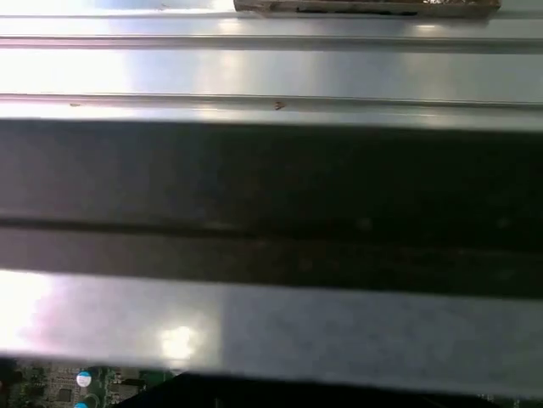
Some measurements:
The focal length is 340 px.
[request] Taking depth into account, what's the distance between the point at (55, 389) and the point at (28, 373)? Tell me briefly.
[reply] Somewhere around 1.7 centimetres.
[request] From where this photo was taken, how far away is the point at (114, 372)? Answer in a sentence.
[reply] I'd say 17.1 centimetres.
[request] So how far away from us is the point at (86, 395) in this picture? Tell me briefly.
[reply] Looks like 16.9 centimetres.
